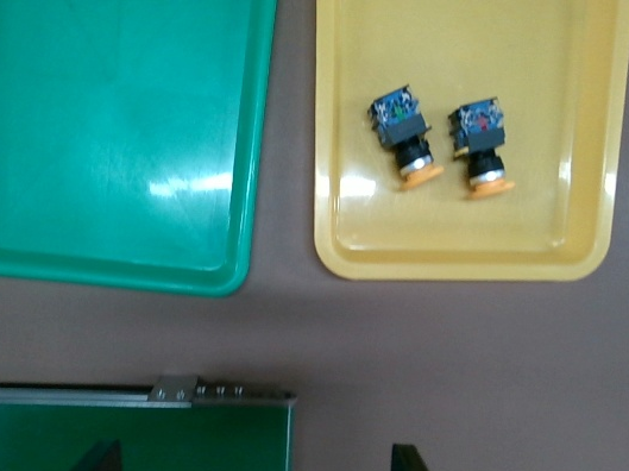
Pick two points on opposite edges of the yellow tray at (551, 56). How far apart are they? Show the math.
Physical span ~ 26.1 cm
Edges: (317, 138), (619, 140)
Span in the image = sqrt((619 - 317)**2 + (140 - 138)**2) = 302 px
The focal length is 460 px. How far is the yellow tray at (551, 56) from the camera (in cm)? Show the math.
Distance = focal length * physical span / span in the image = 460 * 26.1 / 302 = 39.8 cm
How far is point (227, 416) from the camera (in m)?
0.354
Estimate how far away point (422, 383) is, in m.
0.434
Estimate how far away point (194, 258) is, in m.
0.405
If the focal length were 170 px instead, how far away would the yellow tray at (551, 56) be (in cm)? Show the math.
Distance = focal length * physical span / span in the image = 170 * 26.1 / 302 = 14.7 cm
